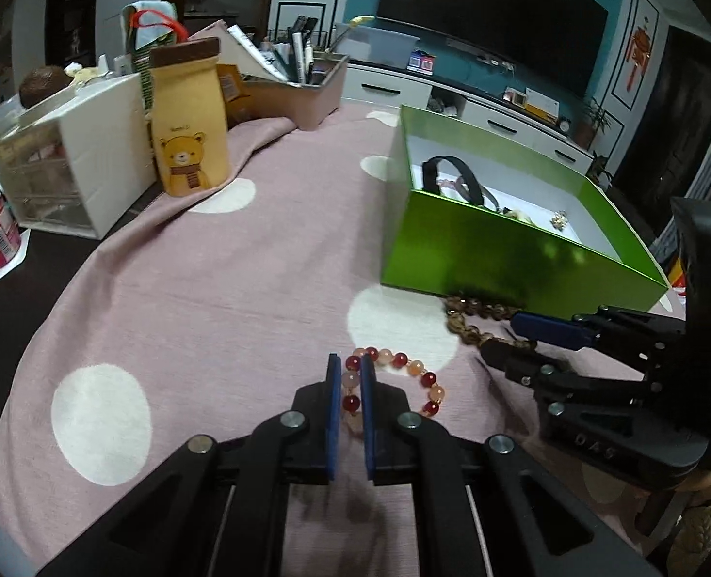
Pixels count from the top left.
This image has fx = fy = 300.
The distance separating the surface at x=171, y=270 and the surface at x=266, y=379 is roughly one hundred three millimetres.
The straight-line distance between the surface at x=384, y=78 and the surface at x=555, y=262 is one thousand seven hundred sixty-nine millimetres.
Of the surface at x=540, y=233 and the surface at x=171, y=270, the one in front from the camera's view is the surface at x=540, y=233.
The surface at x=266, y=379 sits one hundred forty-three millimetres from the camera.
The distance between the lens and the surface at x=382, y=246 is two hundred twenty-six millimetres.
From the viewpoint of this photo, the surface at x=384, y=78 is one thousand four hundred thirty-nine millimetres away.
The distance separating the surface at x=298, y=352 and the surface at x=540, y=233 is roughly one hundred fifty-five millimetres.
